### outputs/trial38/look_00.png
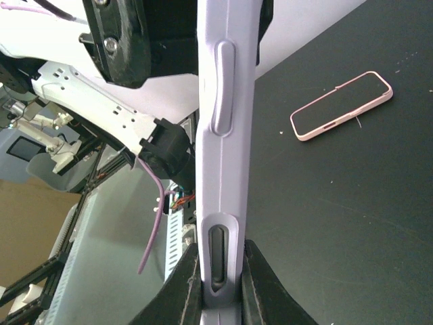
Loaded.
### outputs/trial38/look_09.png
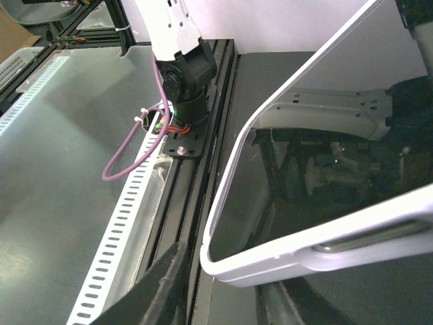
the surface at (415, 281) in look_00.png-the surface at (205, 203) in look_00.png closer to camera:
The surface at (205, 203) in look_00.png.
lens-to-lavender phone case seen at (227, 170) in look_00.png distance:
58 millimeters.
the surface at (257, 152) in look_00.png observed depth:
503 millimeters.
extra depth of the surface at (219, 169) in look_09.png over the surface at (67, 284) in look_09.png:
92 millimeters.
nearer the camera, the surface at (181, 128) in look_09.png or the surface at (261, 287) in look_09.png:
The surface at (261, 287) in look_09.png.
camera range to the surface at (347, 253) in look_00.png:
294 millimeters.
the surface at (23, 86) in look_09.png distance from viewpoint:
688 millimeters.
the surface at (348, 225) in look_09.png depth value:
43 millimeters.
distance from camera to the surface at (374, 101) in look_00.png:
386 millimeters.
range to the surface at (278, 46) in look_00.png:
661 millimeters.
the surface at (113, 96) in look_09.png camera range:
605 millimeters.
